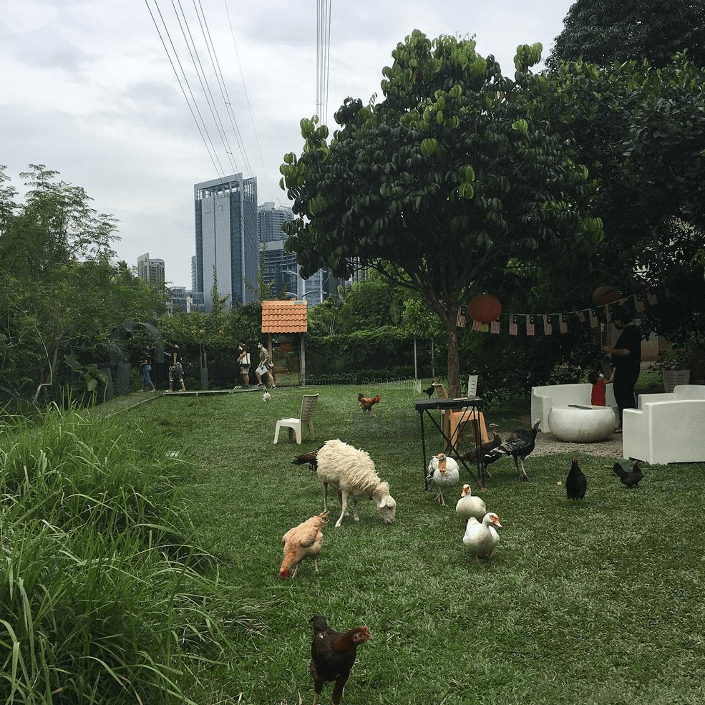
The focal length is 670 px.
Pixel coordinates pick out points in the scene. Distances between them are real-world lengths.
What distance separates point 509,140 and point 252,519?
7004 millimetres

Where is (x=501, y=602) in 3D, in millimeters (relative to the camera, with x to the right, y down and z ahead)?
(892, 1496, 3978)

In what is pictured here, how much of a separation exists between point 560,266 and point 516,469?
4203 mm

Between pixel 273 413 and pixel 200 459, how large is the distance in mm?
5348

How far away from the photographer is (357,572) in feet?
14.8

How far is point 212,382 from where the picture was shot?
2412 centimetres

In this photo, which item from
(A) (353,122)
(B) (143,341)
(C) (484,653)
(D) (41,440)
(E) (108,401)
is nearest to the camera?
(C) (484,653)

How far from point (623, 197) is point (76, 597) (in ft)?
36.1

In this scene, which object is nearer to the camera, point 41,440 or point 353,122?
point 41,440

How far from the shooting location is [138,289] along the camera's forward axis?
118ft

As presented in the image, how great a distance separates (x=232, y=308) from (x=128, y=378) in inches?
405

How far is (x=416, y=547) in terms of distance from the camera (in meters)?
5.07

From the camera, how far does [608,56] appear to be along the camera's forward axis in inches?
836

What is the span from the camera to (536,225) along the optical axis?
9836 mm

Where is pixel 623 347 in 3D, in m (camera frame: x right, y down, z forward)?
(4.06, -0.07, 10.00)

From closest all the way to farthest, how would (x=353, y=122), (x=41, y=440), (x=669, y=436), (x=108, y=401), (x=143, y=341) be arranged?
(x=41, y=440) < (x=669, y=436) < (x=353, y=122) < (x=108, y=401) < (x=143, y=341)

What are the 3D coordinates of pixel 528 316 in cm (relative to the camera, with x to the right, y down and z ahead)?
(294, -60, 1115)

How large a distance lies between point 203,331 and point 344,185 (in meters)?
15.6

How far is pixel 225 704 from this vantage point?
2.80 m

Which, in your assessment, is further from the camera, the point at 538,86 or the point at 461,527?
the point at 538,86

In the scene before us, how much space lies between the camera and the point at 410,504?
6.38 metres

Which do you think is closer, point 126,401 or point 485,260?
point 485,260

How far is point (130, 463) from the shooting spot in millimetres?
4662
